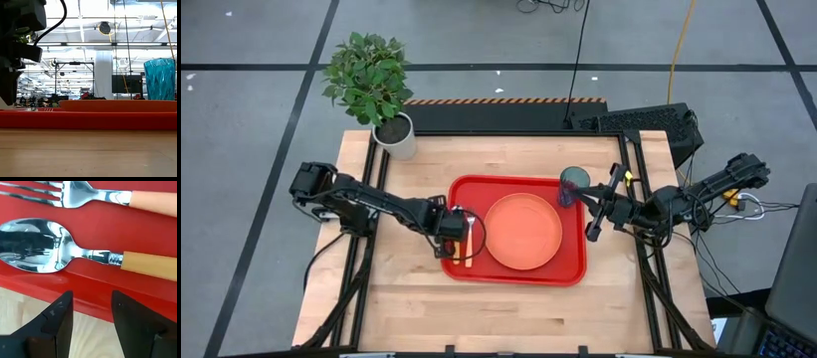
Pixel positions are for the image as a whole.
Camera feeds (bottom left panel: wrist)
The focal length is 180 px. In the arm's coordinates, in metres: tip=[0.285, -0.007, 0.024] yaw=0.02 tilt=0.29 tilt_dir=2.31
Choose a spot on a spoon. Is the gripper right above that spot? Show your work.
Spoon: pixel (81, 255)
Where the gripper would land: (96, 290)
Offset right in the image: about -0.012 m
Offset up in the image: about 0.026 m
Image right, in the arm's axes = (cos(yaw), sin(yaw)) = (cos(0.02), sin(0.02)) = (1.000, 0.020)
Image up, in the arm's axes = (-sin(yaw), cos(yaw)) = (-0.020, 1.000)
Move = offset right * image right + offset up * image up = -0.012 * (1.000, 0.020) + 0.026 * (-0.020, 1.000) = (-0.013, 0.026) m
New position = tip + move = (0.285, -0.007) + (-0.013, 0.026) = (0.272, 0.019) m
Distance to move = sqrt((-0.013)^2 + 0.026^2) = 0.029 m
Lined up (within 0.02 m)? 0.029 >= 0.02, so no
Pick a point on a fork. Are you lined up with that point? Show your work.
Fork: pixel (119, 199)
Where the gripper would land: (96, 290)
Offset right in the image: about 0.016 m
Offset up in the image: about 0.068 m
Image right, in the arm's axes = (cos(yaw), sin(yaw)) = (cos(0.02), sin(0.02)) = (1.000, 0.020)
Image up, in the arm's axes = (-sin(yaw), cos(yaw)) = (-0.020, 1.000)
Move = offset right * image right + offset up * image up = 0.016 * (1.000, 0.020) + 0.068 * (-0.020, 1.000) = (0.015, 0.068) m
New position = tip + move = (0.285, -0.007) + (0.015, 0.068) = (0.300, 0.061) m
Distance to move = sqrt(0.015^2 + 0.068^2) = 0.070 m
Lined up (within 0.02 m)? 0.070 >= 0.02, so no
